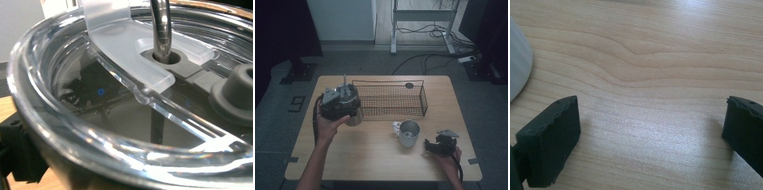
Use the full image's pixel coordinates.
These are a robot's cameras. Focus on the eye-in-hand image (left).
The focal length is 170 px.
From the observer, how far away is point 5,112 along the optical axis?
0.415 meters

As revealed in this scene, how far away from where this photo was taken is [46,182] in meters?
0.296

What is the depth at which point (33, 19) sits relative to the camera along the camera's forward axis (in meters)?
1.491

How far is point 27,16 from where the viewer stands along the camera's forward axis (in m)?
1.463

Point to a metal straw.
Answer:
(160, 24)

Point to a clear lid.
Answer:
(132, 99)

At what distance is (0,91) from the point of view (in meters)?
1.390

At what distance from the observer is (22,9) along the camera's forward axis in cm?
142.4
